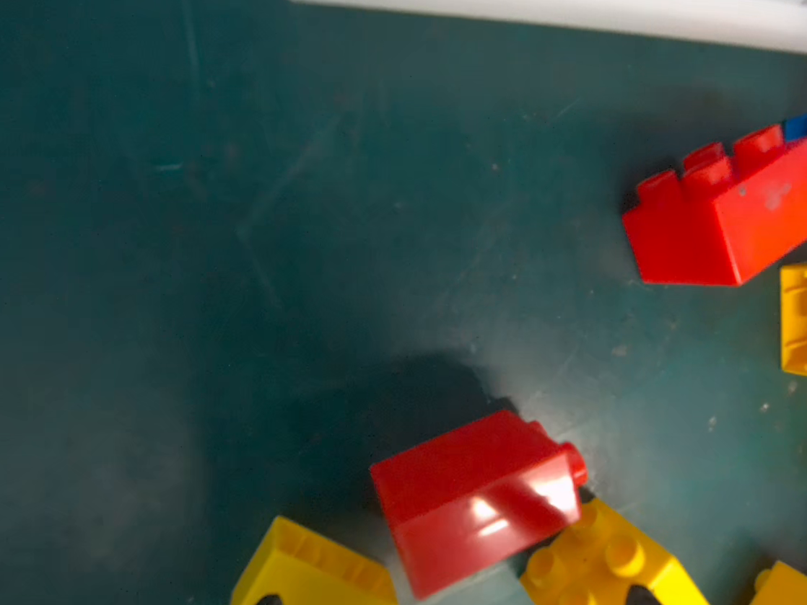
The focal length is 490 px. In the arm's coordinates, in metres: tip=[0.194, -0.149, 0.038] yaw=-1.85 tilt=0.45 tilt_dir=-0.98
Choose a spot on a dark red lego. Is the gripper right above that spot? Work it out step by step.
Dark red lego: pixel (473, 499)
Spot straight below the gripper: (445, 588)
Error right in the image ≈ 0.006 m
Error up in the image ≈ 0.016 m
Image right, in the arm's axes = (cos(yaw), sin(yaw)) = (cos(-1.85), sin(-1.85)) = (-0.276, -0.961)
Image up, in the arm's axes = (-sin(yaw), cos(yaw)) = (0.961, -0.276)
Move = error right · image right + error up · image up = 0.006 · (-0.276, -0.961) + 0.016 · (0.961, -0.276) = (0.014, -0.010) m
New position = tip + move = (0.194, -0.149) + (0.014, -0.010) = (0.208, -0.159) m
Distance to move = √(0.014² + (-0.010)²) = 0.017 m
Lined up (within 0.02 m)? 0.017 < 0.02, so yes
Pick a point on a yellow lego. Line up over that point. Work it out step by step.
Yellow lego: pixel (315, 600)
Spot straight below the gripper: (445, 588)
Error right in the image ≈ -0.024 m
Error up in the image ≈ -0.007 m
Image right, in the arm's axes = (cos(yaw), sin(yaw)) = (cos(-1.85), sin(-1.85)) = (-0.276, -0.961)
Image up, in the arm's axes = (-sin(yaw), cos(yaw)) = (0.961, -0.276)
Move = error right · image right + error up · image up = -0.024 · (-0.276, -0.961) + (-0.007) · (0.961, -0.276) = (0.000, 0.025) m
New position = tip + move = (0.194, -0.149) + (0.000, 0.025) = (0.194, -0.124) m
Distance to move = √(0.000² + 0.025²) = 0.025 m
Lined up before the move (within 0.02 m)? 0.025 ≥ 0.02, so no
